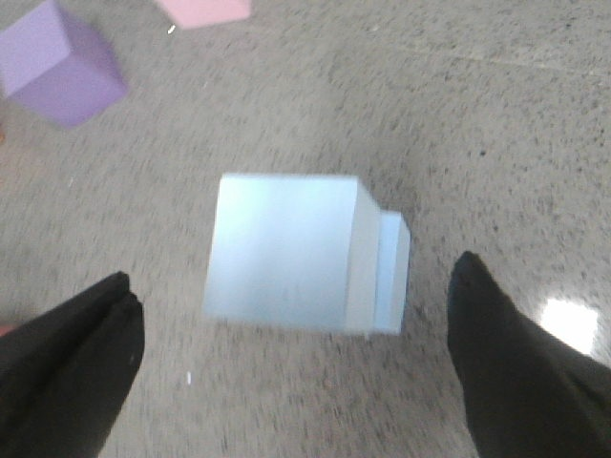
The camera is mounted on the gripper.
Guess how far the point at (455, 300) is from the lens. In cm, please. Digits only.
10.2
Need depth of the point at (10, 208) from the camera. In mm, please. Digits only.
388
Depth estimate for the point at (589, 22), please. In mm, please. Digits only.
283
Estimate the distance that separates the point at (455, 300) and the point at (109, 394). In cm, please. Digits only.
7.2
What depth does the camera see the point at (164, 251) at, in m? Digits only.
0.332
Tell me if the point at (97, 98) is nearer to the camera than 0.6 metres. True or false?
true
